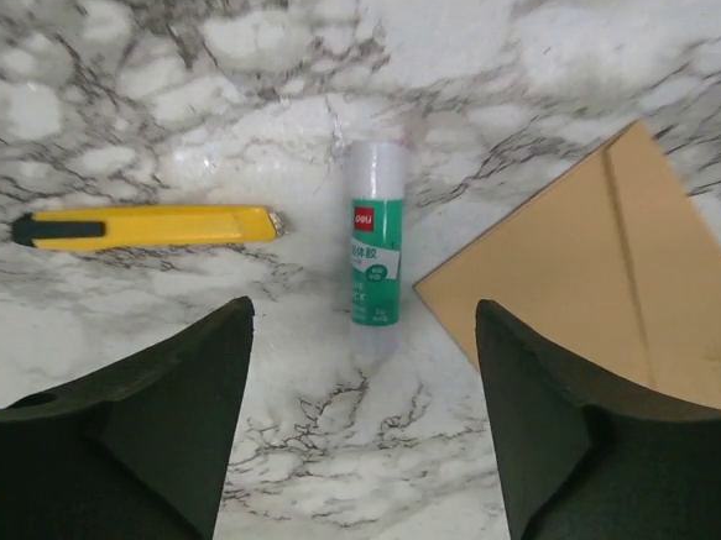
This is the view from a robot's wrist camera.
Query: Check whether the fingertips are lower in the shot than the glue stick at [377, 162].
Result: Yes.
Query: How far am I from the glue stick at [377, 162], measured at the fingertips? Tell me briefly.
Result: approx 58 mm
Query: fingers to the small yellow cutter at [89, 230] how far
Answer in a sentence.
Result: I'd put it at 115 mm.
